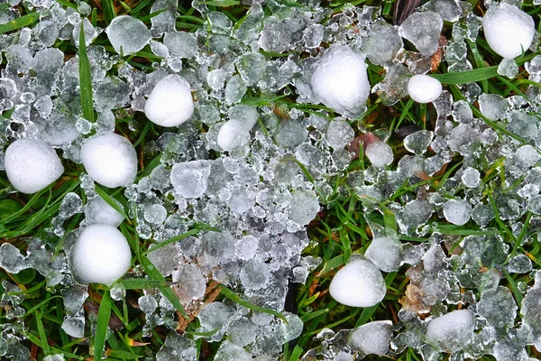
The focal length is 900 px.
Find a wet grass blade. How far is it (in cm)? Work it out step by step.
Position in the image: (85, 78)
Edges: (81, 22), (89, 121)
Span in pixels = √((89 − 81)² + (121 − 22)²) = 99 px
True span ≈ 2.5 cm
Distance from the camera = focal length × true span ÷ span in pixels = 900 × 2.5 ÷ 99 = 22.7 cm
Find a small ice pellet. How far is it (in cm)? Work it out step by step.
Position in the image: (100, 254)
Edges: (77, 278), (122, 234)
Span in pixels = √((122 − 77)² + (278 − 234)²) = 63 px
True span ≈ 1.6 cm
Distance from the camera = focal length × true span ÷ span in pixels = 900 × 1.6 ÷ 63 = 22.9 cm
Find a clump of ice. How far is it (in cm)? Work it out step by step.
Position in the image: (341, 80)
Edges: (332, 47), (351, 115)
Span in pixels = √((351 − 332)² + (115 − 47)²) = 71 px
True span ≈ 1.8 cm
Distance from the camera = focal length × true span ÷ span in pixels = 900 × 1.8 ÷ 71 = 22.8 cm
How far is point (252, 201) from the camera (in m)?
0.232
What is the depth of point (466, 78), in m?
0.236
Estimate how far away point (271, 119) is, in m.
0.234
